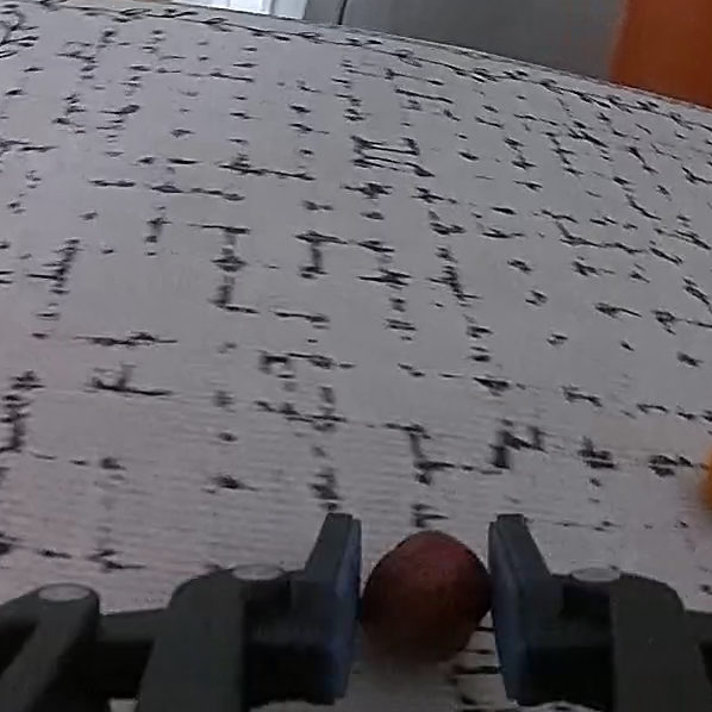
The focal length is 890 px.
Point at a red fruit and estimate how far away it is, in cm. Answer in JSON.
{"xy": [428, 592], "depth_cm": 12.8}
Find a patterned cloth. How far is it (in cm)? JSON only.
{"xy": [91, 291], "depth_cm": 21.4}
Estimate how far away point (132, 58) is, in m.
0.348
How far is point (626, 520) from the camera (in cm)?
20.2
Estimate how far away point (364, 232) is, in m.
0.272
